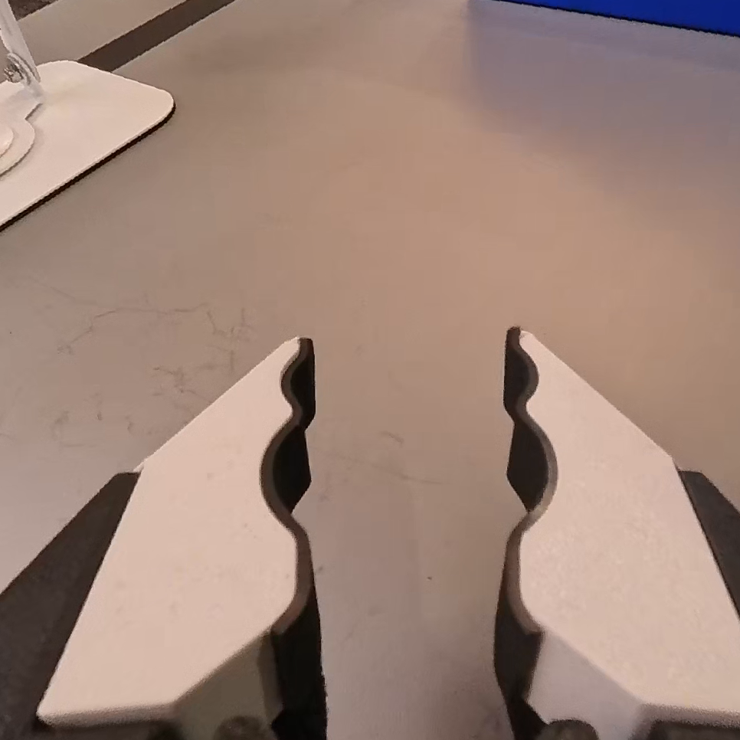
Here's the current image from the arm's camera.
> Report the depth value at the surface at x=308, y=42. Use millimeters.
Somewhere near 441 mm.
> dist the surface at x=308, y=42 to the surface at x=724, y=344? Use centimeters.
It's about 35.5 cm.
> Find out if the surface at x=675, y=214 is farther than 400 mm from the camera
no
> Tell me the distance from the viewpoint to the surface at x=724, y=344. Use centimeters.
It's 21.2 cm away.
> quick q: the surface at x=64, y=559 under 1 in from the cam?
no
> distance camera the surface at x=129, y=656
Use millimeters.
About 67 mm from the camera.
